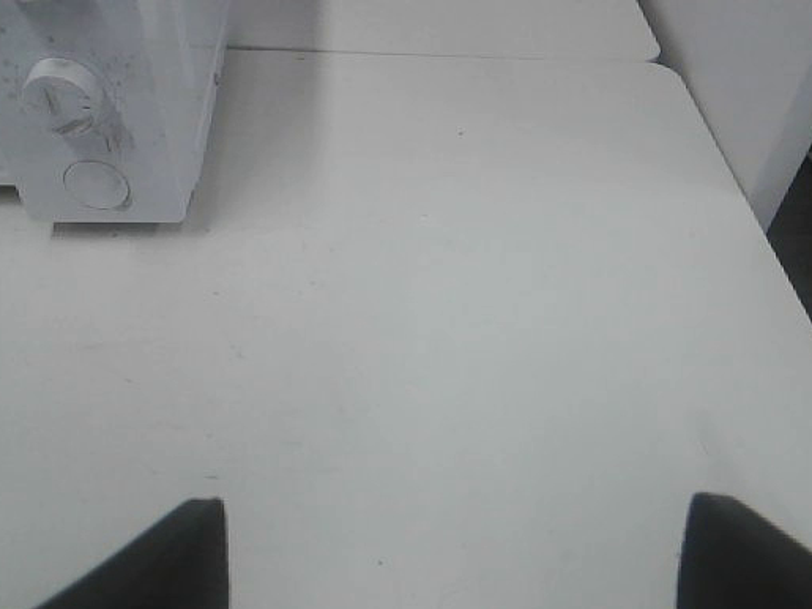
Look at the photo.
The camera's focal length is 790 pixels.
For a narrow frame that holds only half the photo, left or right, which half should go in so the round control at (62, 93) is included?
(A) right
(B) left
B
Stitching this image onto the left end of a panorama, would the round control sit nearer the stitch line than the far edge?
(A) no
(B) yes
A
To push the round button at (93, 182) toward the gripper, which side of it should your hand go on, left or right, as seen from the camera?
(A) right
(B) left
B
